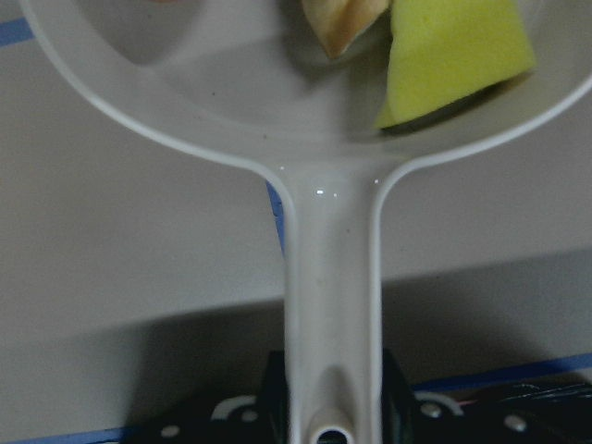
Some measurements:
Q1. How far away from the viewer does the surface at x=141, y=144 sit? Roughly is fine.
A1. 9 inches.

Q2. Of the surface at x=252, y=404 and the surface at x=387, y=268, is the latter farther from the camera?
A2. Yes.

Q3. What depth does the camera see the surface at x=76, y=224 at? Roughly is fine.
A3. 9 inches.

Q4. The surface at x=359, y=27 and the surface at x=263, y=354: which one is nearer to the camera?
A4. The surface at x=359, y=27.

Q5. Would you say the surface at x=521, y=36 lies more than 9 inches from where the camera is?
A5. No.

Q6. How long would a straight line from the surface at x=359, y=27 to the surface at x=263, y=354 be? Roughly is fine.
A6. 7 inches.

